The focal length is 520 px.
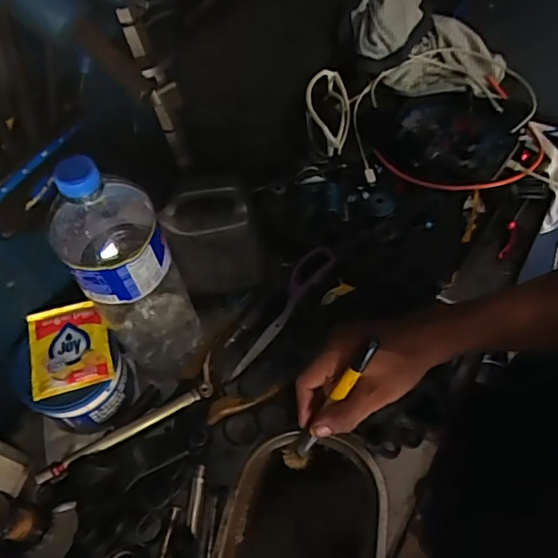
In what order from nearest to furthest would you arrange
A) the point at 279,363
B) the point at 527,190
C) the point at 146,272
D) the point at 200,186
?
the point at 146,272 < the point at 200,186 < the point at 279,363 < the point at 527,190

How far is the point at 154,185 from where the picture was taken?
0.494 m

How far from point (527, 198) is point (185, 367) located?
492 millimetres

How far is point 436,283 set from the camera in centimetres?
58.2

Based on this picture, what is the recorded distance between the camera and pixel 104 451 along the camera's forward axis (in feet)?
1.782

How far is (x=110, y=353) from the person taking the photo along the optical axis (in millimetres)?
531

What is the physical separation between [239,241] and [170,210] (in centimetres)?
8.1

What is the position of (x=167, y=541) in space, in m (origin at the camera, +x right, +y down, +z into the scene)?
(-0.111, 0.260, 0.514)

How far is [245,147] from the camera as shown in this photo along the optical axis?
62.4 centimetres

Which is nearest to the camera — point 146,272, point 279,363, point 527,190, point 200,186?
point 146,272

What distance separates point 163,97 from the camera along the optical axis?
18.96 inches

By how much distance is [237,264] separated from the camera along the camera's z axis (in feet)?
1.945

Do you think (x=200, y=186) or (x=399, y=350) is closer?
(x=399, y=350)

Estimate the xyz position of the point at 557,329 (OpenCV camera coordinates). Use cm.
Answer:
(24.0, 4.3, 44.7)

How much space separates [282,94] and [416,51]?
215 mm

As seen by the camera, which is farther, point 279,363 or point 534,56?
point 534,56

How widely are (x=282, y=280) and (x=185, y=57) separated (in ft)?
0.965

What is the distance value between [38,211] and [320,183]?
1.155 ft

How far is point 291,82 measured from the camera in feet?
2.154

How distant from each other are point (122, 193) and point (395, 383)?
0.292 m

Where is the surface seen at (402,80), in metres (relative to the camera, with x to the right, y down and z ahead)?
(0.173, -0.278, 0.727)

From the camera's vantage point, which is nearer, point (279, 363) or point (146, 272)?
point (146, 272)

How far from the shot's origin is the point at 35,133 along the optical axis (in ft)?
1.302
